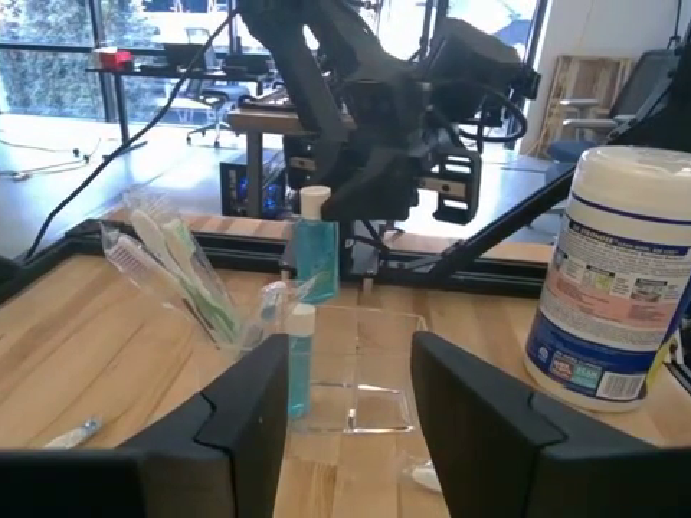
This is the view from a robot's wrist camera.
<question>what is distance of pixel (x=396, y=187) to the camera
(1) 21.1 cm
(2) 37.5 cm
(3) 11.8 cm
(4) 6.7 cm</question>
<answer>(2)</answer>
<question>hey which is further back, pixel (x=356, y=228) or pixel (x=20, y=161)
(1) pixel (x=356, y=228)
(2) pixel (x=20, y=161)</question>
<answer>(2)</answer>
<question>Distance from pixel (x=396, y=187) to pixel (x=438, y=264)?
(1) 24.6 cm
(2) 11.9 cm
(3) 8.3 cm
(4) 17.1 cm</question>
<answer>(1)</answer>
